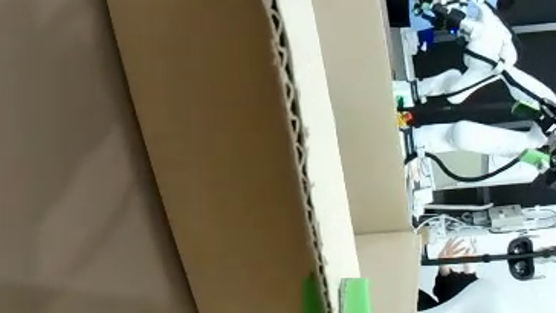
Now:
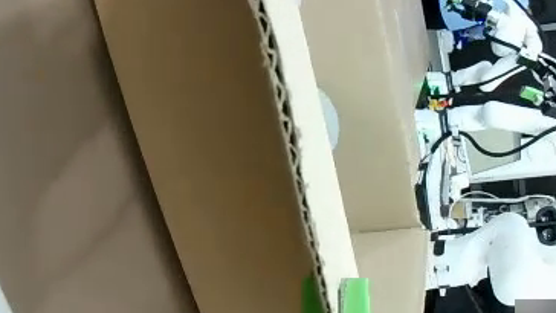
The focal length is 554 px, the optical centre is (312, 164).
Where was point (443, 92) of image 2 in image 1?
[408, 104]
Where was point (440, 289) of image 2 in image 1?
out of view
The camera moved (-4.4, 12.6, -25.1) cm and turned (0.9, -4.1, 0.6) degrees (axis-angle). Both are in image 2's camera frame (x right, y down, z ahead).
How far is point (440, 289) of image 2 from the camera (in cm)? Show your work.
In image 1: out of view, so can't triangulate
Estimated depth: about 129.5 cm
